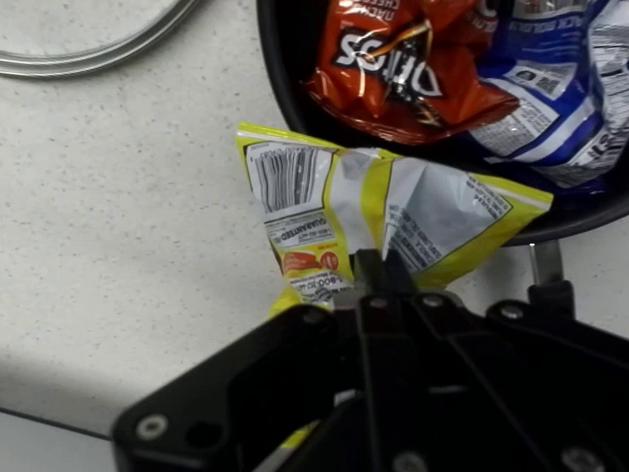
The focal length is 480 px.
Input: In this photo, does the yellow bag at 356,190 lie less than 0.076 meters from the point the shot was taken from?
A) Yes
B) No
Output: B)
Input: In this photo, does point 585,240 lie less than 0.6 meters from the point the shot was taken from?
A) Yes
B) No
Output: A)
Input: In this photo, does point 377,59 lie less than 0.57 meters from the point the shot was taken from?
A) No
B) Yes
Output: B)
